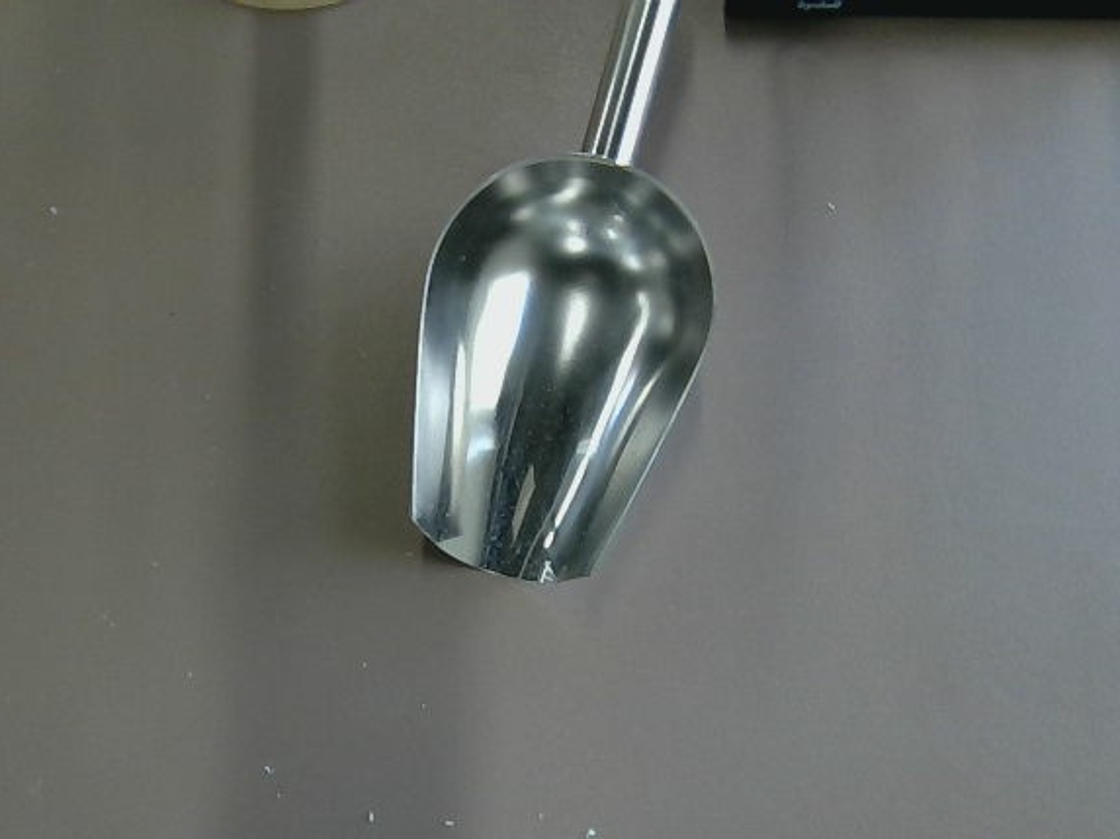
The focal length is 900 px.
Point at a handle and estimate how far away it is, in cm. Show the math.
Position in the image: (622, 106)
Opposite edges: (604, 70), (653, 84)
Size in the image = √((653 - 604)² + (84 - 70)²) = 51 px
Actual size ≈ 1.7 cm
Depth = focal length · actual size / size in the image = 900 · 1.7 / 51 = 30.0 cm
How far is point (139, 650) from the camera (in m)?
0.347
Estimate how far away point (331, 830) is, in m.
0.338
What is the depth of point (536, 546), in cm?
32.4
